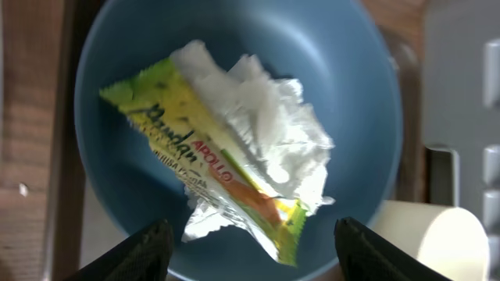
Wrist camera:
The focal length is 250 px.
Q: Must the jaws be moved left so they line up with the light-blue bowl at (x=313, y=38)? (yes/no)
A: No.
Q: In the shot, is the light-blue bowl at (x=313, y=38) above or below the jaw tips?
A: In the shot, the light-blue bowl at (x=313, y=38) is above the jaw tips.
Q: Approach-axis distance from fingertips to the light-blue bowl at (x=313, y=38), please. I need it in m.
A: I'd say 0.126 m.
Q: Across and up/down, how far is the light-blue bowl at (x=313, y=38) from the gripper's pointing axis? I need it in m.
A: It's 0.045 m to the right and 0.058 m up in the gripper's frame.
